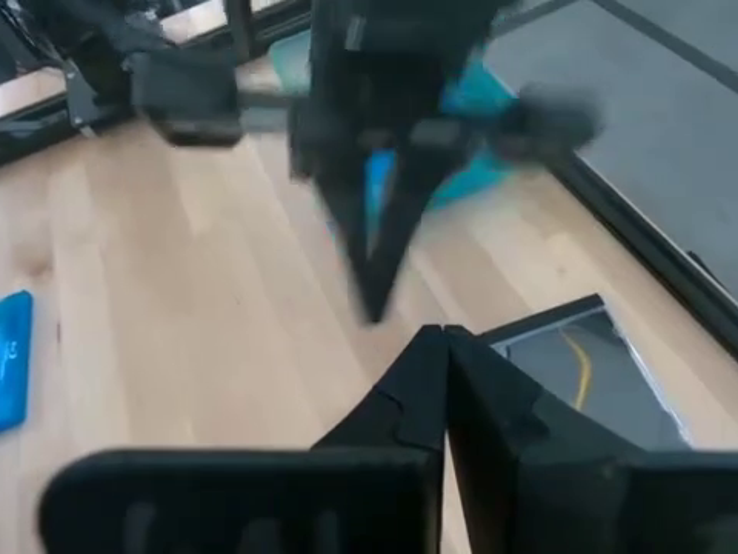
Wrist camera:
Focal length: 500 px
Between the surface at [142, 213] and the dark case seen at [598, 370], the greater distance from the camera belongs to the surface at [142, 213].
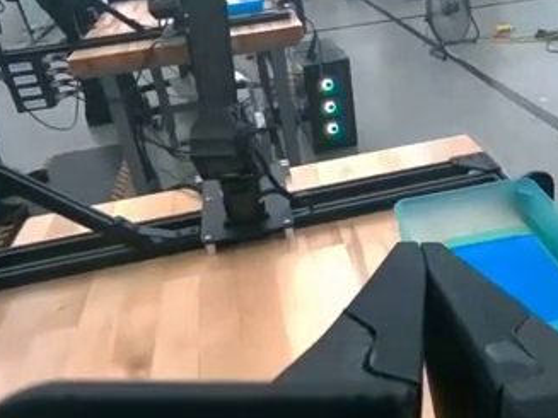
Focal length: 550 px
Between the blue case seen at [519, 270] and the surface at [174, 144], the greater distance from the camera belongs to the surface at [174, 144].
